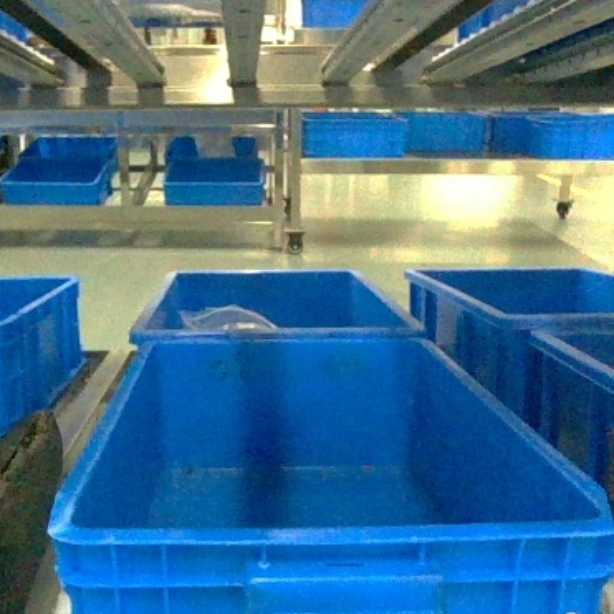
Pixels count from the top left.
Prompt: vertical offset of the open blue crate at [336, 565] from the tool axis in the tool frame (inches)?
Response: 8.6 in down.

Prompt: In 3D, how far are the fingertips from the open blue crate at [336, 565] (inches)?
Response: 10.7 in.

